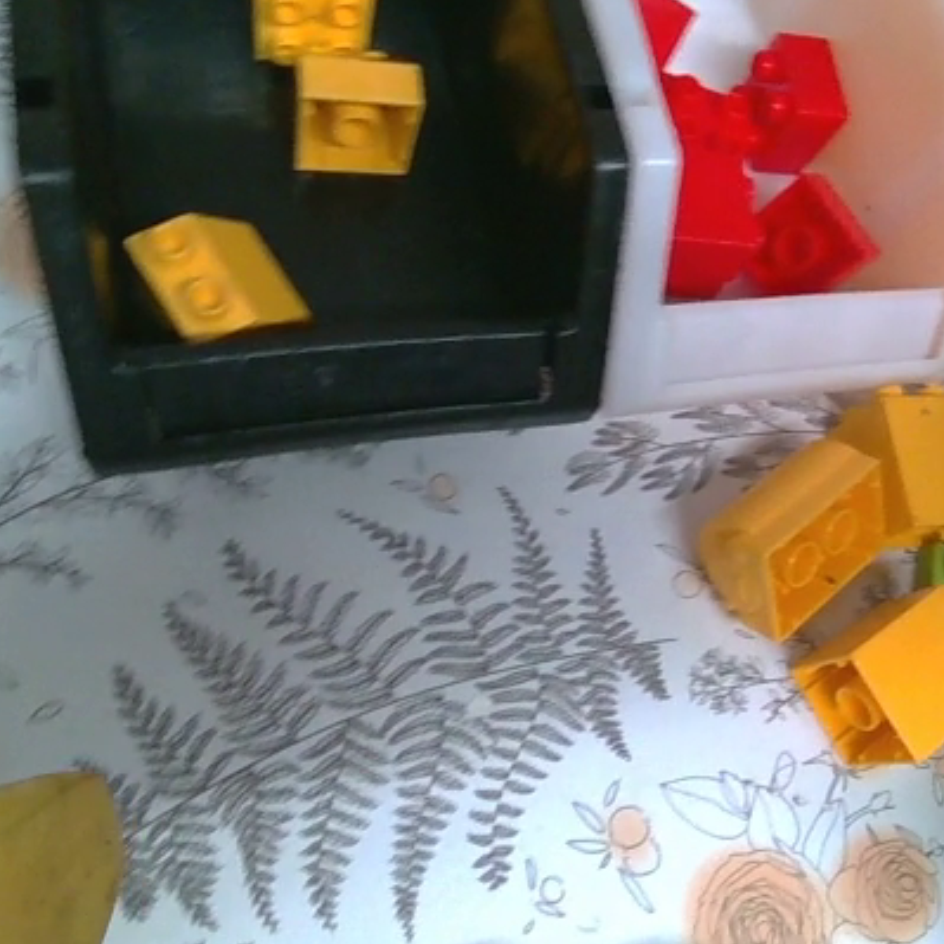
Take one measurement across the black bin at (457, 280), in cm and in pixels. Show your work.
Physical size ≈ 11.6 cm
Edges: (27, 189), (624, 159)
Size in the image = √((624 - 27)² + (189 - 159)²) = 598 px
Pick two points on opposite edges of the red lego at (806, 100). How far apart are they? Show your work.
Physical size ≈ 2.9 cm
Edges: (751, 108), (842, 96)
Size in the image = √((842 - 751)² + (108 - 96)²) = 92 px
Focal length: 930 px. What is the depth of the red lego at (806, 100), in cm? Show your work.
Distance from the camera = focal length · physical size / size in the image = 930 · 2.9 / 92 = 29.3 cm
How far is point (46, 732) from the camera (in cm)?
20.3
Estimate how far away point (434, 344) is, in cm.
21.1
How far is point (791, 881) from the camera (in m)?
0.240
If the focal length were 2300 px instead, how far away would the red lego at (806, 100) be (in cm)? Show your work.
Distance from the camera = focal length · physical size / size in the image = 2300 · 2.9 / 92 = 72.5 cm
